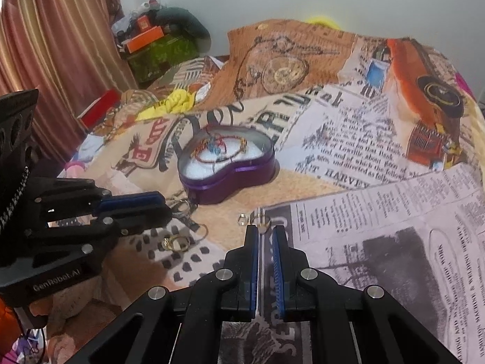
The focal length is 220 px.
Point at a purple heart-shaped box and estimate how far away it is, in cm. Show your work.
Location: (230, 172)
Edges: (179, 178), (271, 140)
Size in the image = sqrt((271 - 179)^2 + (178 - 140)^2) = 100 px
True size: about 10.0 cm
Depth = focal length * true size / size in the image = 220 * 10.0 / 100 = 22.0 cm
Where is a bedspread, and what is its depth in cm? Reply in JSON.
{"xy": [372, 158], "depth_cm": 21.5}
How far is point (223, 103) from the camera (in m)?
0.554
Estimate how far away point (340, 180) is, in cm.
20.6
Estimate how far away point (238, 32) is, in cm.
58.0
